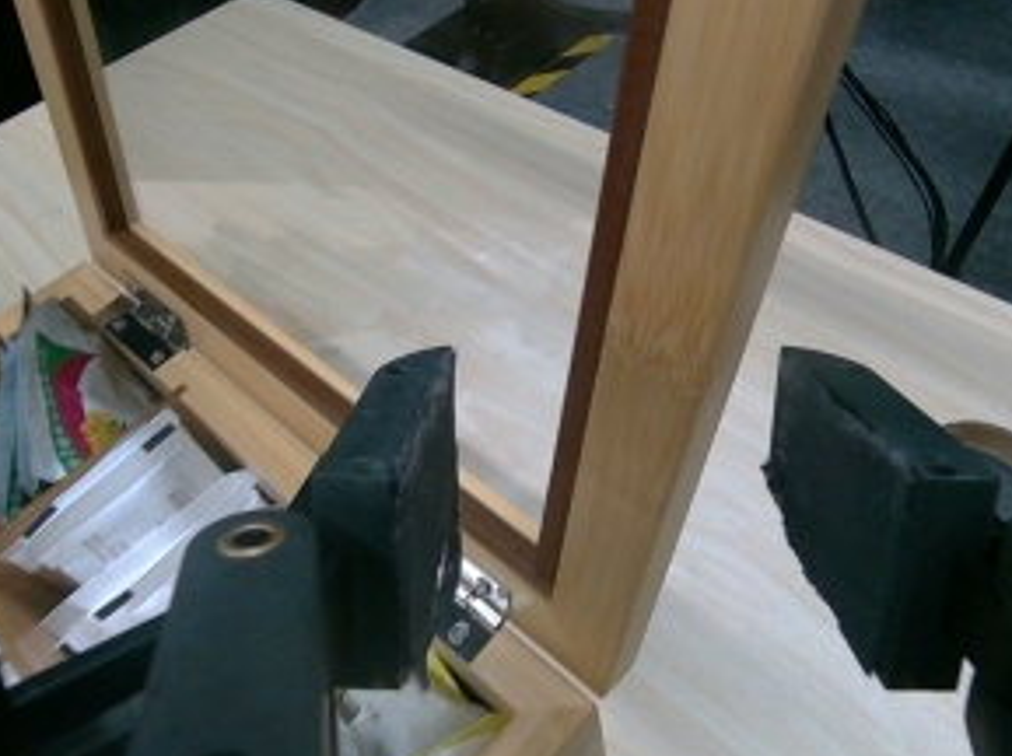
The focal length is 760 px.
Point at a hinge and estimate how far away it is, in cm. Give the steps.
Position in the image: (481, 603)
Edges: (462, 655), (489, 576)
Size in pixels = √((489 - 462)² + (655 - 576)²) = 83 px
Actual size ≈ 1.9 cm
Distance = focal length · actual size / size in pixels = 760 · 1.9 / 83 = 17.4 cm
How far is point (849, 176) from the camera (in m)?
1.30
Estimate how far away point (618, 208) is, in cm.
10.8
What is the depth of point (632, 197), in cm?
10.5
